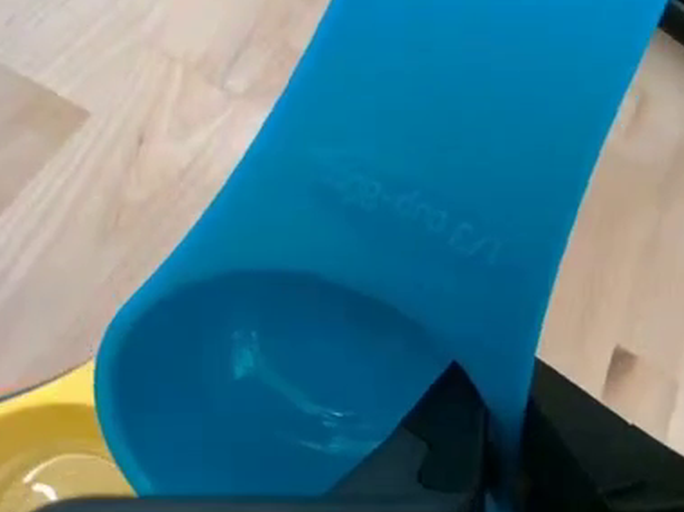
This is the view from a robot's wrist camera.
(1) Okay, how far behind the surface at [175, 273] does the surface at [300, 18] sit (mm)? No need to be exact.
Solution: 229
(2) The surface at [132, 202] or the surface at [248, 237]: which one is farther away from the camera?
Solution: surface at [132, 202]
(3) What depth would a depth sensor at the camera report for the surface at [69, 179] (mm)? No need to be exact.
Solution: 265
